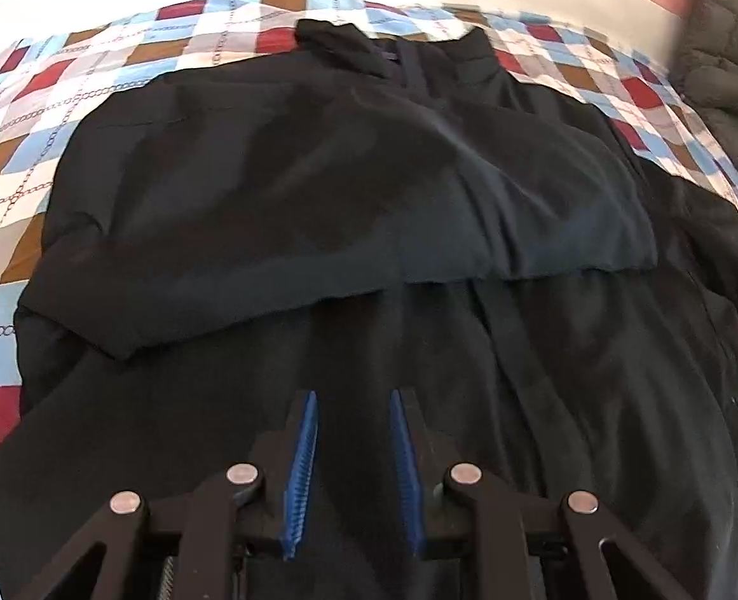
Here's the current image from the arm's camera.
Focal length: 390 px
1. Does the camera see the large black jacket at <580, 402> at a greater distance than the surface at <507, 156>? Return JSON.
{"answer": false}
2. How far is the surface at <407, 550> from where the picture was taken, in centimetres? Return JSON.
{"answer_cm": 11.6}
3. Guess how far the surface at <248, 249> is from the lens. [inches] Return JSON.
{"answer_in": 6.2}
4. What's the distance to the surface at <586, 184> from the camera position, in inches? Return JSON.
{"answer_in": 8.6}
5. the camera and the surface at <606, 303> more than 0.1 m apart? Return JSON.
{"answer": true}
